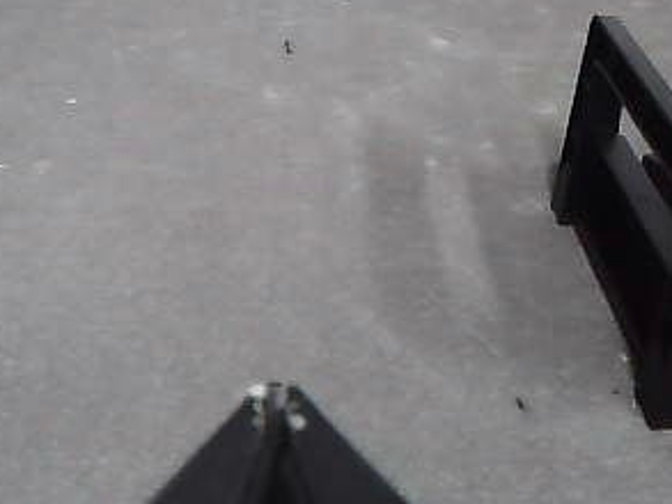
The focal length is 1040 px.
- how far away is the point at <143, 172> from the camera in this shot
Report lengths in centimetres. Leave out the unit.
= 40.6
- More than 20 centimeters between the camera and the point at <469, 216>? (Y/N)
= Y
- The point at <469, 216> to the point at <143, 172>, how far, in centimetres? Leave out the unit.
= 12.8
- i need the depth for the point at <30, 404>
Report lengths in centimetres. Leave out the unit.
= 29.8
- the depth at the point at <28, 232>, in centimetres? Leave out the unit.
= 36.7
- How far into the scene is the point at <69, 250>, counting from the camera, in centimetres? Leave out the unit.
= 36.0
